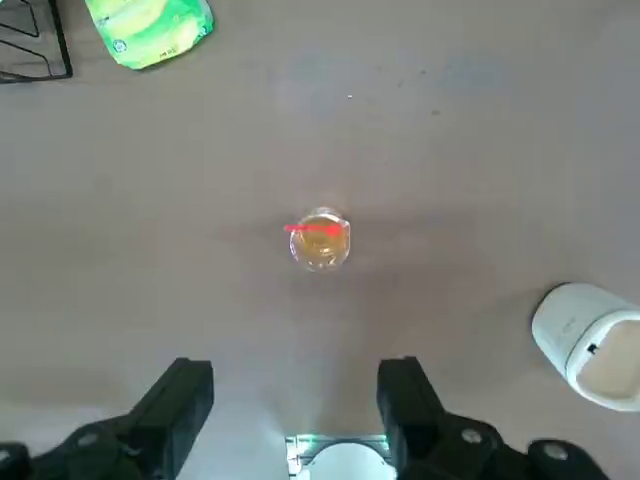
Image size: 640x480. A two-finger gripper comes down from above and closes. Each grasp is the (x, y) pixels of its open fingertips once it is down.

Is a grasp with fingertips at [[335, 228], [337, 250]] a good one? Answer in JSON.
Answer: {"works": false, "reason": "too_narrow"}

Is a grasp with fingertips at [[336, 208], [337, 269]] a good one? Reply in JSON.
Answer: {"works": true}

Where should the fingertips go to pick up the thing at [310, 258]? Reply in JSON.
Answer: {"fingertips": [[291, 229], [352, 244]]}

